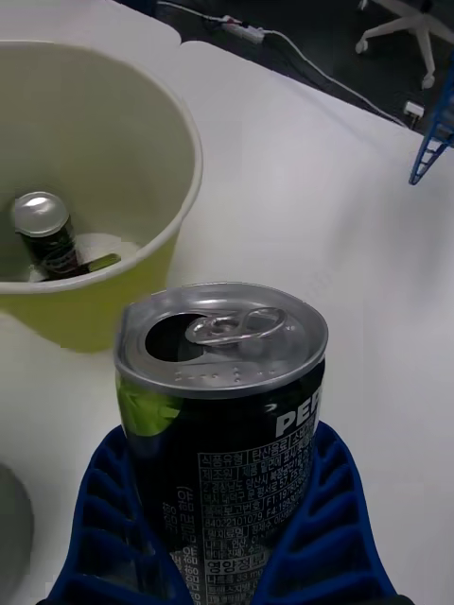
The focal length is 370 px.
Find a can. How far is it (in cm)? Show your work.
Pixel: (46, 228)
Endpoints: (23, 240), (72, 230)
Size in the image = √((72 − 23)² + (240 − 230)²) = 50 px
True size ≈ 4.4 cm
Distance from the camera = focal length × true size / size in the image = 370 × 4.4 / 50 = 32.6 cm
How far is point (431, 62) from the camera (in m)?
2.047
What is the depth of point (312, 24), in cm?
211.9
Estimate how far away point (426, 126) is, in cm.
194.0
